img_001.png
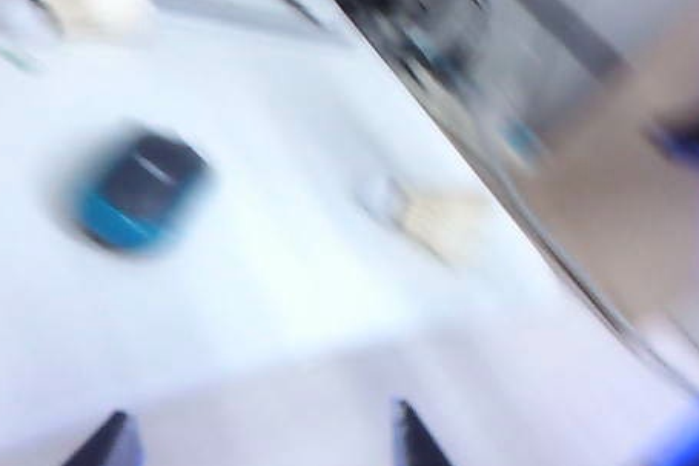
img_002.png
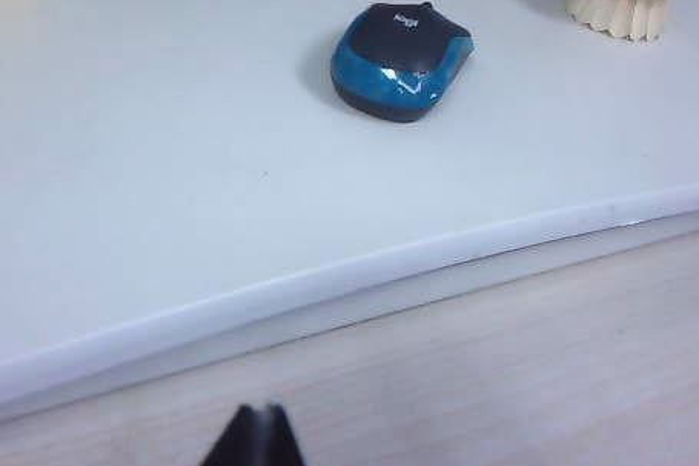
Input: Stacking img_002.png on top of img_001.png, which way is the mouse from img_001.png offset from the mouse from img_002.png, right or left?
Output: Left.
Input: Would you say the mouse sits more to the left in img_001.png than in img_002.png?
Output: Yes.
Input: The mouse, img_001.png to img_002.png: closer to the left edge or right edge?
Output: Right edge.
